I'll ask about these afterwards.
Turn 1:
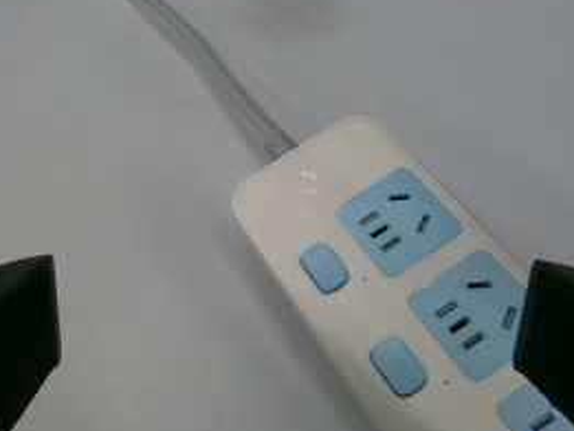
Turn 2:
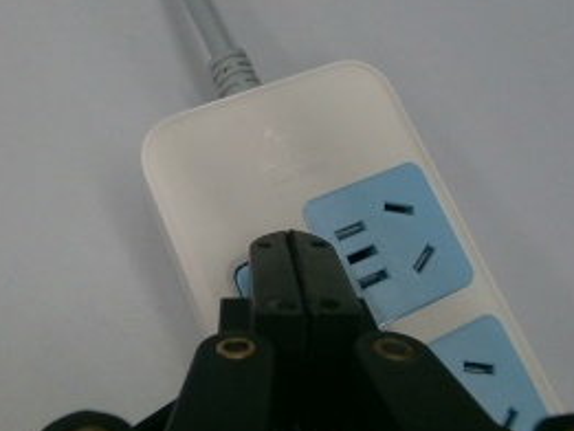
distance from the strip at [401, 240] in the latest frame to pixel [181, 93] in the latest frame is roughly eight centimetres
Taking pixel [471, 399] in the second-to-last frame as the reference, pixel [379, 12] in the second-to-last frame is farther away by eleven centimetres.
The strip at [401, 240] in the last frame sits twelve centimetres from the camera.
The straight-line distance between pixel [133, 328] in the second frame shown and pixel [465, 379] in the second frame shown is eight centimetres.
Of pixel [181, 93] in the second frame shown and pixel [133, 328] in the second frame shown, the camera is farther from pixel [181, 93] in the second frame shown.
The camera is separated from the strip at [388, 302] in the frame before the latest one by seventeen centimetres.
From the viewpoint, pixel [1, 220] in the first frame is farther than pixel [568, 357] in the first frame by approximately fifteen centimetres.
